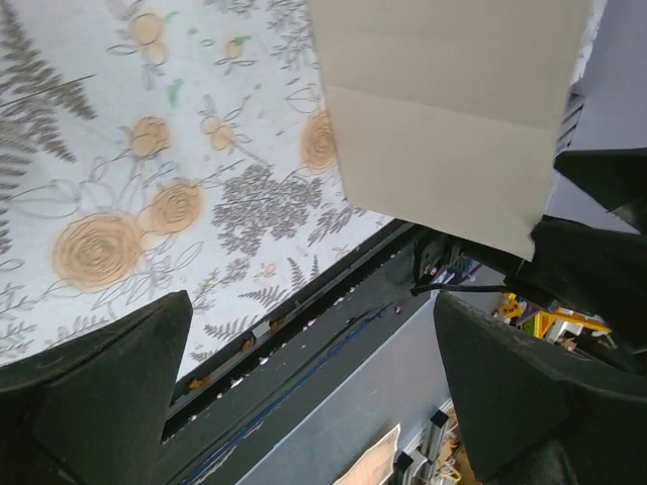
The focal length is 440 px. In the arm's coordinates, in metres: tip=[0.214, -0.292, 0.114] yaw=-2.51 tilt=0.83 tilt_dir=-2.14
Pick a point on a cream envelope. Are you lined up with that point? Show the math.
Cream envelope: pixel (448, 70)
Spot straight below the gripper: (157, 199)
Error right in the image ≈ 0.121 m
Error up in the image ≈ 0.052 m
Image right, in the arm's axes = (cos(yaw), sin(yaw)) = (cos(-2.51), sin(-2.51)) = (-0.807, -0.590)
Image up, in the arm's axes = (-sin(yaw), cos(yaw)) = (0.590, -0.807)
Move = error right × image right + error up × image up = 0.121 × (-0.807, -0.590) + 0.052 × (0.590, -0.807) = (-0.067, -0.113) m
Goal = tip + move = (0.214, -0.292) + (-0.067, -0.113) = (0.147, -0.405) m
Distance to move = √((-0.067)² + (-0.113)²) = 0.131 m
Lined up (within 0.02 m)? 0.131 ≥ 0.02, so no
